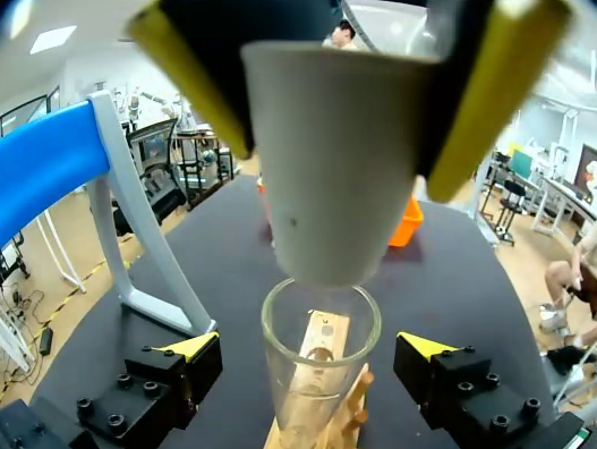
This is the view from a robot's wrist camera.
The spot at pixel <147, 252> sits 18.6cm from the camera.
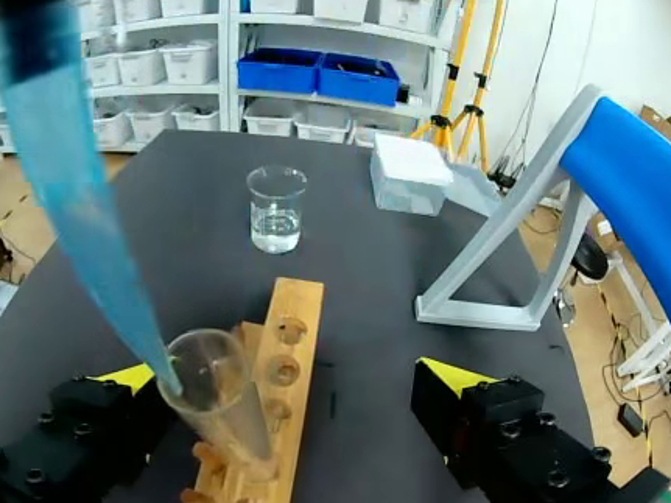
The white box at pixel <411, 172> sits 44.1cm from the camera.
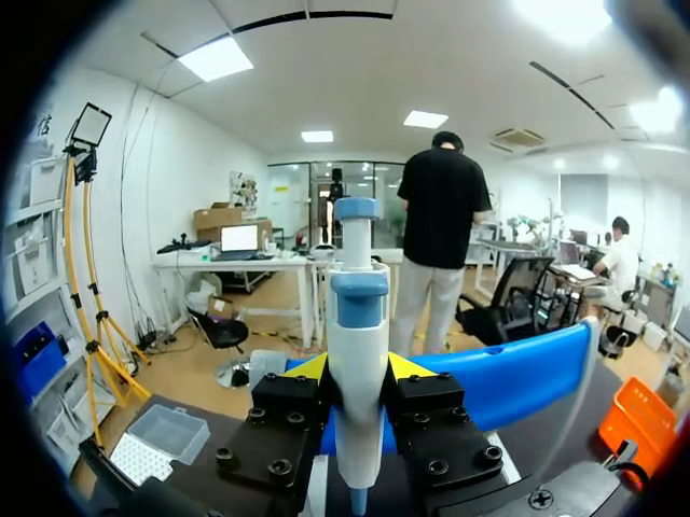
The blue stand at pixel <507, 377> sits 12.0cm from the camera.
